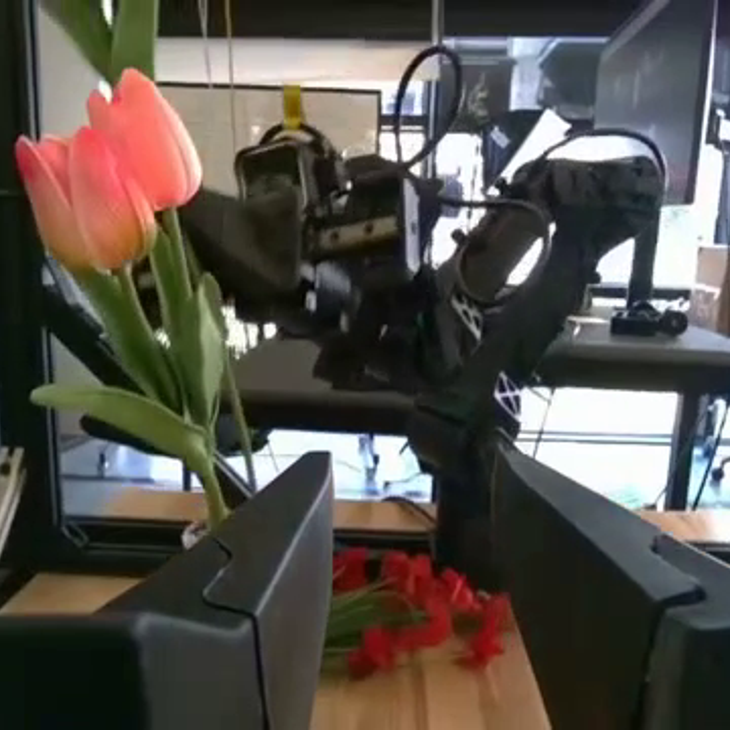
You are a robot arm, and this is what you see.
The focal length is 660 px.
How far ahead along the tool axis is the red blossom stem at (408, 597) from the TCP?
[A] 27 centimetres
[B] 10 centimetres
[C] 17 centimetres
Answer:
A
